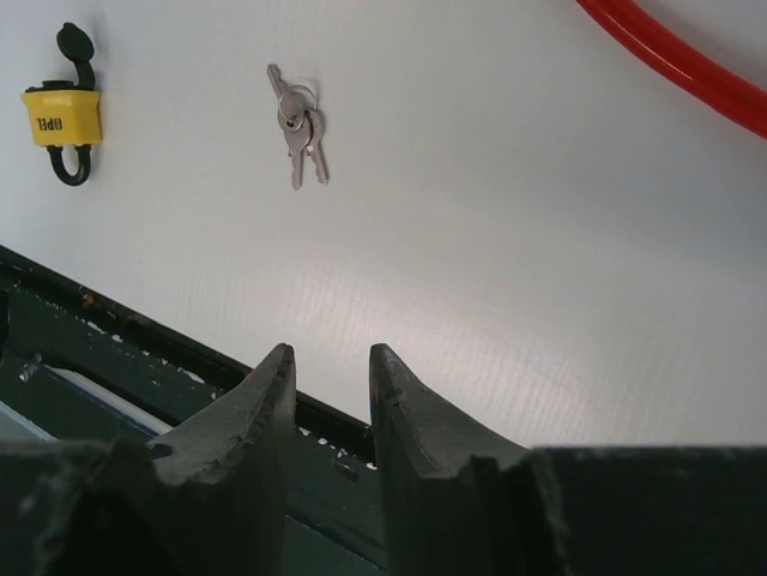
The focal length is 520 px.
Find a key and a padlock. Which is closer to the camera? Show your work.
Key: pixel (315, 120), depth ≈ 27.3 cm
Padlock: pixel (61, 102), depth ≈ 32.8 cm
Compare the depths: 27.3 < 32.8
Closer: key
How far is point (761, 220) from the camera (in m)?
0.195
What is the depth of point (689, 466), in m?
0.033
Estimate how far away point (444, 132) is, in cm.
24.4
